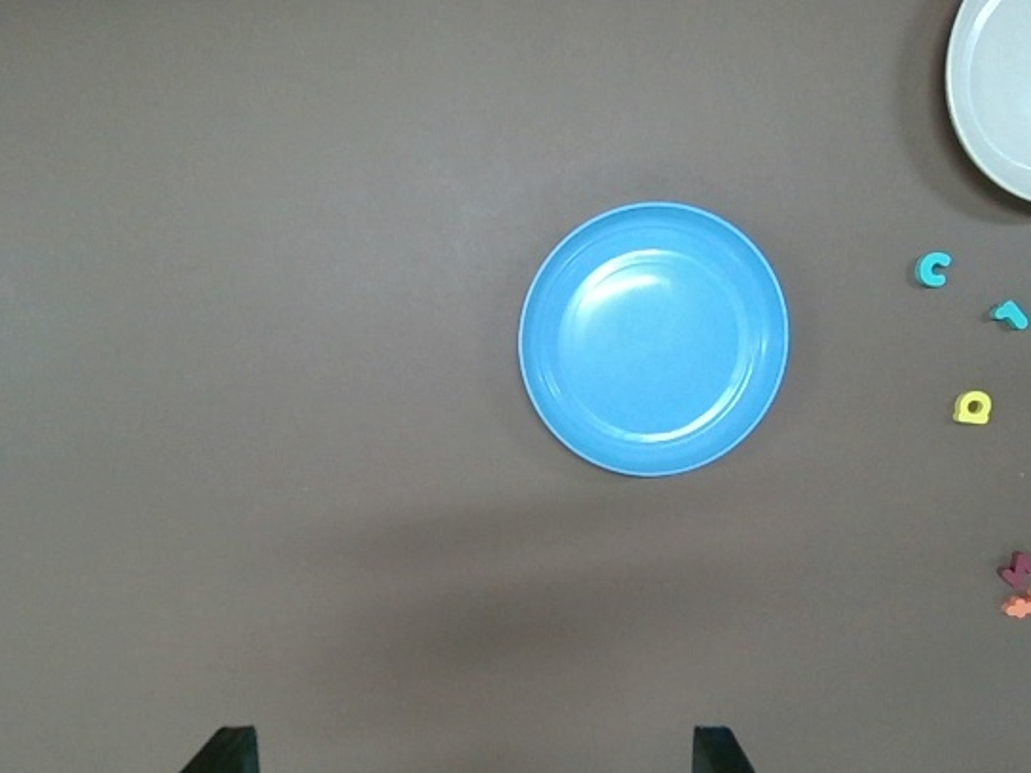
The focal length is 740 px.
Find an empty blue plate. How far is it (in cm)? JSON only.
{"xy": [652, 340], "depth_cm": 54.8}
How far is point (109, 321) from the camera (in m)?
0.549
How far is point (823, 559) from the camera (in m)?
0.585
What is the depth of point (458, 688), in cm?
59.7
